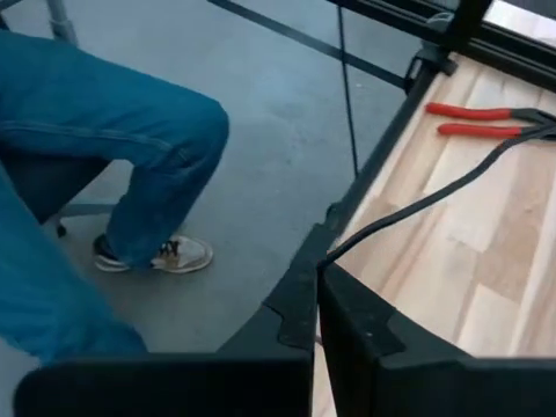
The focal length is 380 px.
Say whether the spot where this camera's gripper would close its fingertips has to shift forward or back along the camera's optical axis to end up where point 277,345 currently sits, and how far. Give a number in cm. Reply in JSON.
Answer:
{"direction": "back", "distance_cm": 4.9}

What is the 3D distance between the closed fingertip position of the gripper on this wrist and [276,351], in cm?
5.2

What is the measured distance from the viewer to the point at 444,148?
1.501ft

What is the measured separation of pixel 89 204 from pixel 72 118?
1.635 ft

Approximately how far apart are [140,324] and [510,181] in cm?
96.7

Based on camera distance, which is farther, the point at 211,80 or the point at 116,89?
the point at 211,80

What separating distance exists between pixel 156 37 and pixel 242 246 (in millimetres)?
1121

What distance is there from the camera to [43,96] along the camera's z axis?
62.0 centimetres

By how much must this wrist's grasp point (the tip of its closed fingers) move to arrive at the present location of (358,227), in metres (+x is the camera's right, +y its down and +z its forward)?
(0.073, 0.001, 0.287)

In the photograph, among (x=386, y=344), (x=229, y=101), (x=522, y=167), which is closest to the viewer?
(x=386, y=344)

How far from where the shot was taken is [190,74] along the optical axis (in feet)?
5.215

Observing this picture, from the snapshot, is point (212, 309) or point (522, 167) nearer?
point (522, 167)

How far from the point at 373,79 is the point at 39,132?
1.352 metres

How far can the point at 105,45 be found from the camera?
5.433ft

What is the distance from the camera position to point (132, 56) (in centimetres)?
163.1

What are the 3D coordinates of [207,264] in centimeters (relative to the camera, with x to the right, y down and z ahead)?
(-21.4, 17.2, 114.5)

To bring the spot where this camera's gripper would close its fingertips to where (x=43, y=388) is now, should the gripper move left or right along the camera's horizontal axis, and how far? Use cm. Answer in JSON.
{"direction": "left", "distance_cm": 3.4}

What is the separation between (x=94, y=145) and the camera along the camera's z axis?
0.645 meters

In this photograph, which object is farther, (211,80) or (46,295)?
(211,80)

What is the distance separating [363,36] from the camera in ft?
5.781

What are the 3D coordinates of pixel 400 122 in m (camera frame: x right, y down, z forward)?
(0.156, -0.110, 0.477)

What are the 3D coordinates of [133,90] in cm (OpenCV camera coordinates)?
(-25.1, -20.4, 65.2)

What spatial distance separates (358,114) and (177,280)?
3.110 ft

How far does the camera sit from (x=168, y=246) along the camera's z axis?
108.2 centimetres

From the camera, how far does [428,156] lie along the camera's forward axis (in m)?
0.450

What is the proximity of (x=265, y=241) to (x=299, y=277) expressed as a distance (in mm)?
1114

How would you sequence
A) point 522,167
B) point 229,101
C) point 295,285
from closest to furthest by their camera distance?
1. point 295,285
2. point 522,167
3. point 229,101
